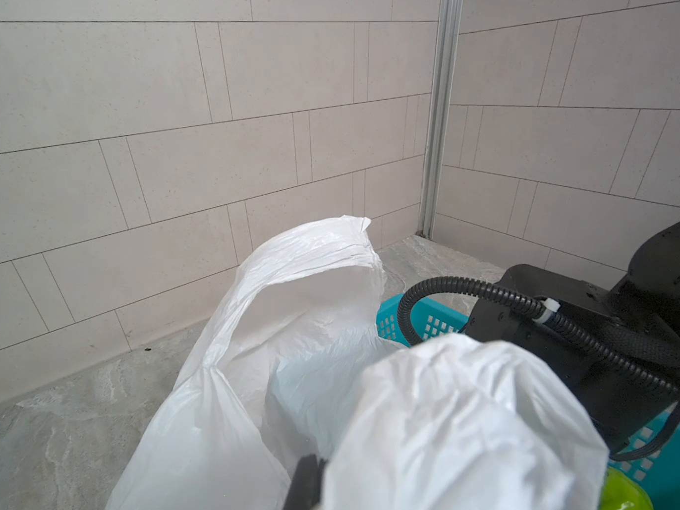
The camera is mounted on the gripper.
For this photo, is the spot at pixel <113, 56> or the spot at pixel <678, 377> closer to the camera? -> the spot at pixel <678, 377>
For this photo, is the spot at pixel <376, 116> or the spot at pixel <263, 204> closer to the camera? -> the spot at pixel <263, 204>
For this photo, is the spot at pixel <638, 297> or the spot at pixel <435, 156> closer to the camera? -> the spot at pixel <638, 297>
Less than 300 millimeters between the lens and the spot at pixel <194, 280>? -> nope
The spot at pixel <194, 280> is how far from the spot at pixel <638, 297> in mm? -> 620 millimeters
